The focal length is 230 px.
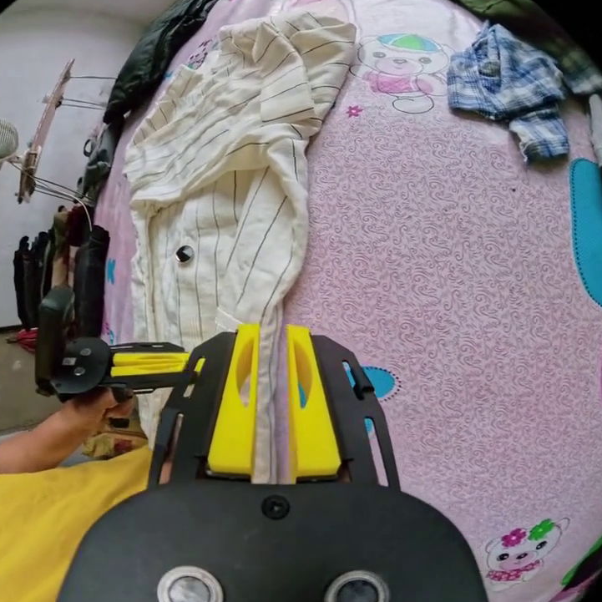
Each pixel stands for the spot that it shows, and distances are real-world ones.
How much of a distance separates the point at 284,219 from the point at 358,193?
0.207ft

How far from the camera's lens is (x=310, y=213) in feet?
0.627

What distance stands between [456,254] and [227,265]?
18.8 cm

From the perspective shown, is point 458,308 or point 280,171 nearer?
point 458,308

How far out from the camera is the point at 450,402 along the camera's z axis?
14.2 centimetres

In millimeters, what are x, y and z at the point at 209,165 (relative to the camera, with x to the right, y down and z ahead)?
(-96, -154, 226)

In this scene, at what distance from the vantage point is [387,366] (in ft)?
0.546

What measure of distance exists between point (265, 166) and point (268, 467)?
0.959ft

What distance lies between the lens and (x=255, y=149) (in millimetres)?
178

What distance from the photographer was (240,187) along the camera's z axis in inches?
8.76

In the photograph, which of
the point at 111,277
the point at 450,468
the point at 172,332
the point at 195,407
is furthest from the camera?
the point at 111,277

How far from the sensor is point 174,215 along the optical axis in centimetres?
29.8

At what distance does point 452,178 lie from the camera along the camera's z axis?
14.0cm

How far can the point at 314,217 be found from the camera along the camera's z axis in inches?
7.45

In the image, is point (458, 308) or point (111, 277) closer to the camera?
point (458, 308)

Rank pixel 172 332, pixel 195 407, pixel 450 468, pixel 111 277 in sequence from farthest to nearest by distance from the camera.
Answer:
1. pixel 111 277
2. pixel 172 332
3. pixel 450 468
4. pixel 195 407

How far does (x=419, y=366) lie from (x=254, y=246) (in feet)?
0.533

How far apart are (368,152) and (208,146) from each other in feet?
0.639

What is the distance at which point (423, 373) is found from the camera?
153mm

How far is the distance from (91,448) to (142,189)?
202.9 centimetres

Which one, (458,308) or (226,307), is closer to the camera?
(458,308)

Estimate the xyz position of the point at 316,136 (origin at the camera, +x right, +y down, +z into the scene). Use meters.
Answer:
(0.018, -0.148, 0.185)

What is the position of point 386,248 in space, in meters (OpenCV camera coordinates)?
(0.063, -0.039, 0.167)
